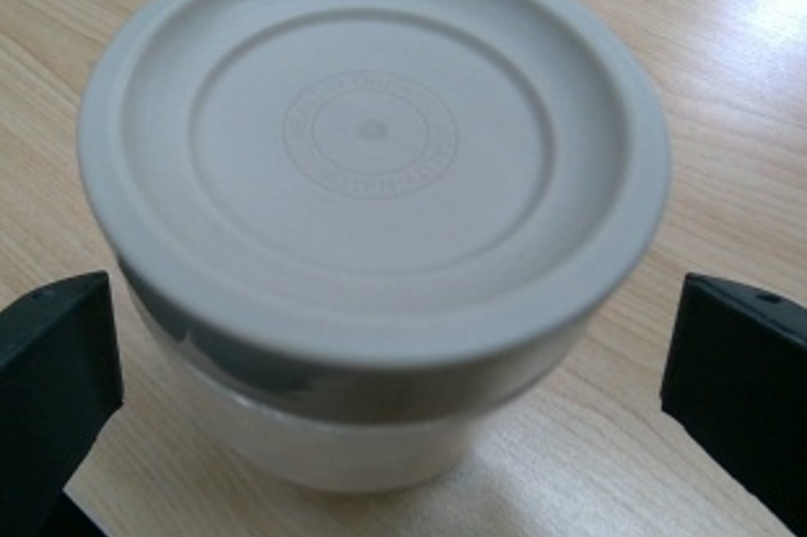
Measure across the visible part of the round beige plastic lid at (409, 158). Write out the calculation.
True size ≈ 7.6 cm
Endpoints: (81, 158), (668, 158)
Size in pixels = 668 - 81 = 587 px
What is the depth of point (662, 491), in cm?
13.4
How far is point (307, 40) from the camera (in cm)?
9.4
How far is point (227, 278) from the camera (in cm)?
6.3
